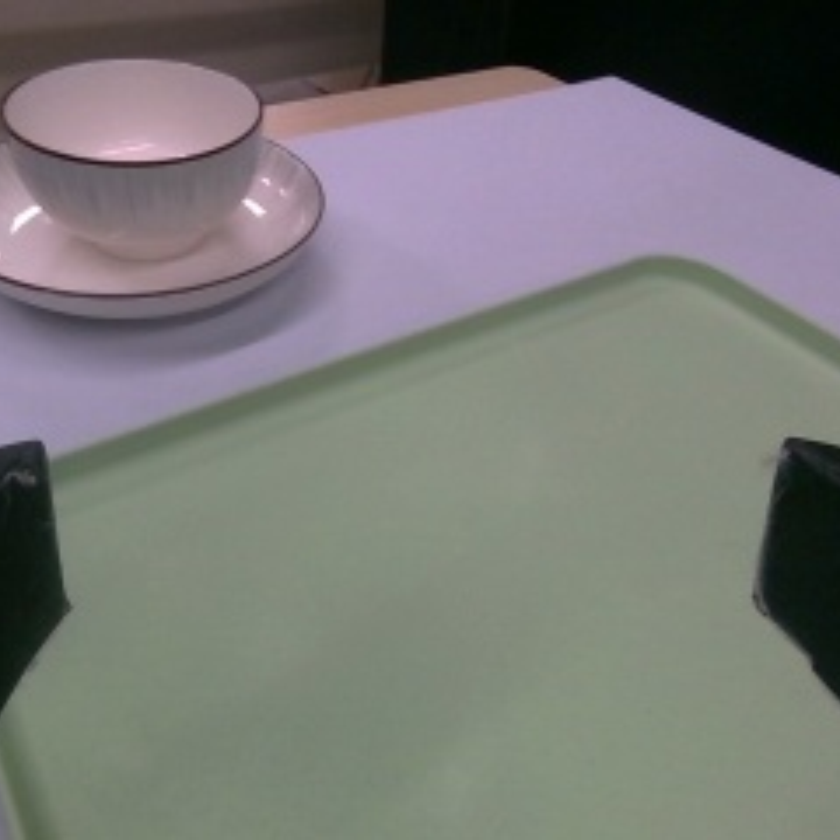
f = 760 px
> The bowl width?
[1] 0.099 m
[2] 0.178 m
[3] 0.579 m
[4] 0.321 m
1
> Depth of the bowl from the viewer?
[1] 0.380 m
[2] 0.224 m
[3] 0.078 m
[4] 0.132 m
1
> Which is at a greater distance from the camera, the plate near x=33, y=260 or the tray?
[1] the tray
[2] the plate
2
